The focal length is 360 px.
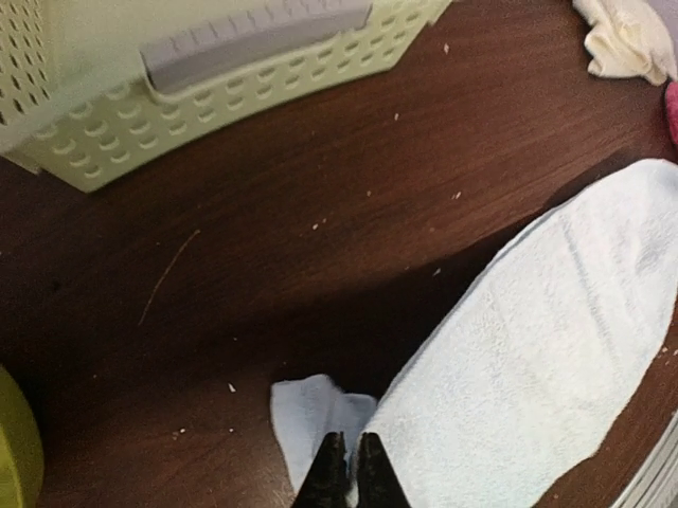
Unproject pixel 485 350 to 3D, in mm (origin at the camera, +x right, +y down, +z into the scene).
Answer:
(76, 48, 184)

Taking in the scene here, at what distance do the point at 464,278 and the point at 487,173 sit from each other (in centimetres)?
7.0

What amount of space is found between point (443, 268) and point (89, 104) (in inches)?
7.07

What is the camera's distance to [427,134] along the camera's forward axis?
19.8 cm

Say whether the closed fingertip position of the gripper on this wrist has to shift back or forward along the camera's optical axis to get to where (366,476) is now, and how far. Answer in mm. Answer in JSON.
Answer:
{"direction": "back", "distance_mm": 23}

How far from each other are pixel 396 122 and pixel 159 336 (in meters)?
0.171

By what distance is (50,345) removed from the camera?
0.133 metres

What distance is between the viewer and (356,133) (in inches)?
7.34

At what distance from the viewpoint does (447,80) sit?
208 millimetres

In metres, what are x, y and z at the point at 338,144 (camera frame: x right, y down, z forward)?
(-0.005, -0.064, 0.183)

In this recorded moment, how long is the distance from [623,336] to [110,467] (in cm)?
35.2

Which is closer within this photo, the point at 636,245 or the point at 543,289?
the point at 543,289

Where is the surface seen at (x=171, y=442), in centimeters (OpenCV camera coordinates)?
(-8.7, 8.7, 14.5)

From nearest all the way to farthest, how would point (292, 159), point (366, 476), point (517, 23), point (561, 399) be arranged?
point (366, 476) < point (292, 159) < point (561, 399) < point (517, 23)

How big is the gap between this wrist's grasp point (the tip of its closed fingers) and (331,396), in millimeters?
74

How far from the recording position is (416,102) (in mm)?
199

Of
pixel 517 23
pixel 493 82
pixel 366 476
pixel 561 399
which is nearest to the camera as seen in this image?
pixel 366 476

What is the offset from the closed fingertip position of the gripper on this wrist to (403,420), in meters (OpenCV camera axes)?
(0.026, 0.025, 0.072)

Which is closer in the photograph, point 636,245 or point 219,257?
point 219,257

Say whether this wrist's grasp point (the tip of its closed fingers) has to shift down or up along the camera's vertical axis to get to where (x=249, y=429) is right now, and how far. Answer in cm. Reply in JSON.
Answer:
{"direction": "down", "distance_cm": 2.6}

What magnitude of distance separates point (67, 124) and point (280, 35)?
0.078 meters

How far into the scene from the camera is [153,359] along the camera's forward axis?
148mm

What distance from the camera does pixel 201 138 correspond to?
0.542 feet

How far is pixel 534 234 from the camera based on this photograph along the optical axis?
0.660ft

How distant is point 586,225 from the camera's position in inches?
8.46

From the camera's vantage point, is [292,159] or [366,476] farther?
[292,159]
